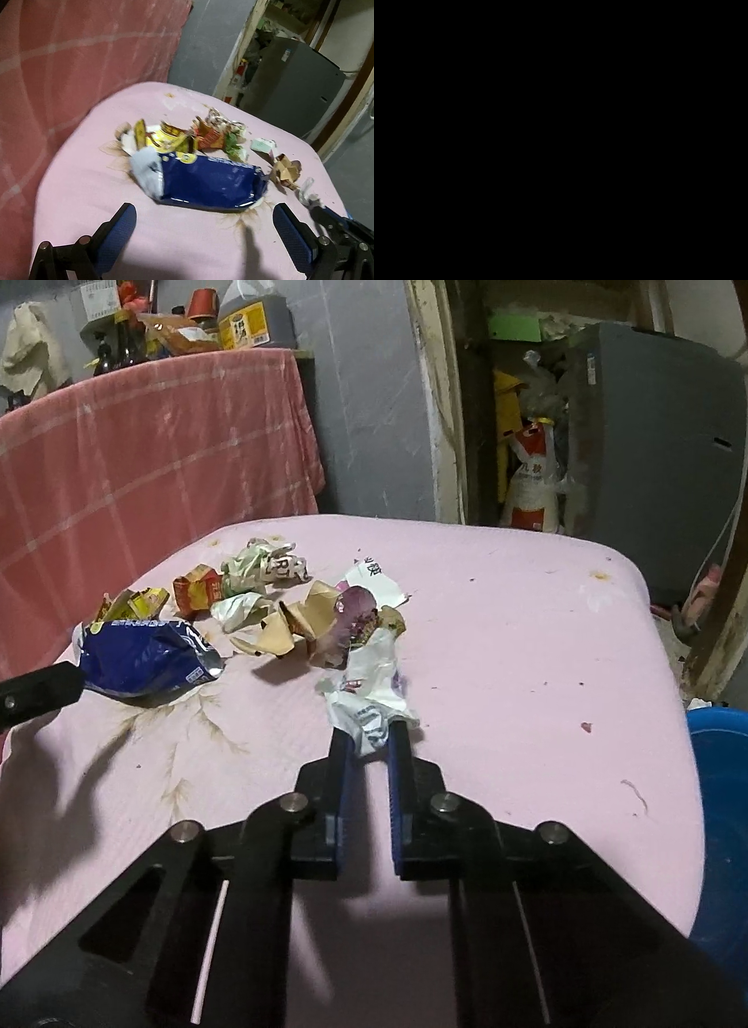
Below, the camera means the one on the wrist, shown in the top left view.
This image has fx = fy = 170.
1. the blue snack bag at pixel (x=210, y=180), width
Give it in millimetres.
Something like 45 millimetres.
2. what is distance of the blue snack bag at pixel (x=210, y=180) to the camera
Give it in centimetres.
Estimated at 13.7 centimetres.
